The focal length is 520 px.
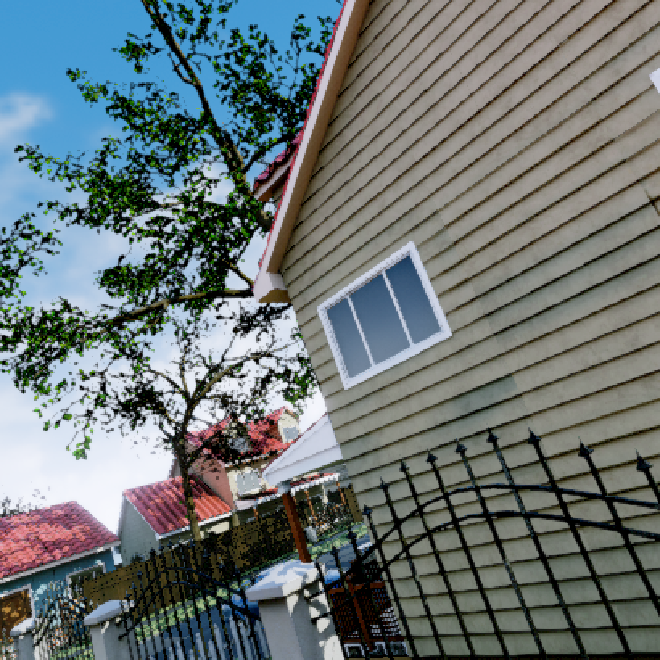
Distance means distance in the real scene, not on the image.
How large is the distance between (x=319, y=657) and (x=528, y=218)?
481 centimetres

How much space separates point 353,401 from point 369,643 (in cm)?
367

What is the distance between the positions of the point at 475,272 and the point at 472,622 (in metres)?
4.33

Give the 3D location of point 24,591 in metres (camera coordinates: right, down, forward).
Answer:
(-14.91, 12.76, 24.76)

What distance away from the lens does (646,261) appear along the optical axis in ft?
16.8

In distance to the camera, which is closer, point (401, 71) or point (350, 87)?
point (401, 71)

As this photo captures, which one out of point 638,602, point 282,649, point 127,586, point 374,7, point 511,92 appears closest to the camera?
point 282,649

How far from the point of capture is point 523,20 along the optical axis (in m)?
5.86

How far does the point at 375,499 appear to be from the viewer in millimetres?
7457

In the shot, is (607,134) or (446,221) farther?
(446,221)

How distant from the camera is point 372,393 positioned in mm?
7468

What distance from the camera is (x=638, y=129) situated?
5139mm

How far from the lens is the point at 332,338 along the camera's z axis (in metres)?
7.98

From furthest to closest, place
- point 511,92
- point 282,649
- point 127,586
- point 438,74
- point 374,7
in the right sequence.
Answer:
point 127,586 > point 374,7 > point 438,74 > point 511,92 > point 282,649

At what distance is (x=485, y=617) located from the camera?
6345 mm

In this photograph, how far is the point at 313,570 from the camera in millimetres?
3707

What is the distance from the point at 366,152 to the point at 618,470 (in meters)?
5.13

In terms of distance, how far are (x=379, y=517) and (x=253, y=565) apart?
2386cm

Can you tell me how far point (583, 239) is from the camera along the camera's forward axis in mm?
5501

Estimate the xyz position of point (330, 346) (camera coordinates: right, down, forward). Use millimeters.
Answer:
(3, 261, 7991)

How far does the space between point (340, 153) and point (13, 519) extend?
31.5 metres

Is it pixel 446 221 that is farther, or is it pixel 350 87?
pixel 350 87

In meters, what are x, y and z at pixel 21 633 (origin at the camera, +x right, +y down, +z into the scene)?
(-4.69, 4.61, 7.70)
